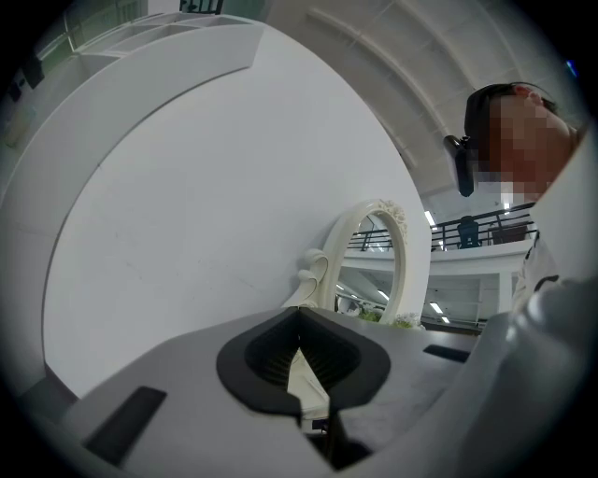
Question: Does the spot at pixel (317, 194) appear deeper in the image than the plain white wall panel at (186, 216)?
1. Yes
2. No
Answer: 1.

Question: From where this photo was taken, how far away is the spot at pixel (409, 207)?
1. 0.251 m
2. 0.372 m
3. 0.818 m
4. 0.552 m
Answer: 3.

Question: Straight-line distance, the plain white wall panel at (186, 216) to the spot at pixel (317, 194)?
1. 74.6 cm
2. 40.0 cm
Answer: 2.

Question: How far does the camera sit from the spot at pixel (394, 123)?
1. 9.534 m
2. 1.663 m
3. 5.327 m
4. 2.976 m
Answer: 4.

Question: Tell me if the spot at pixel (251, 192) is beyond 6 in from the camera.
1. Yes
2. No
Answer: 1.

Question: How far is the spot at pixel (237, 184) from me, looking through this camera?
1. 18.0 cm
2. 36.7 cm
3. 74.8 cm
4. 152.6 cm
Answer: 2.

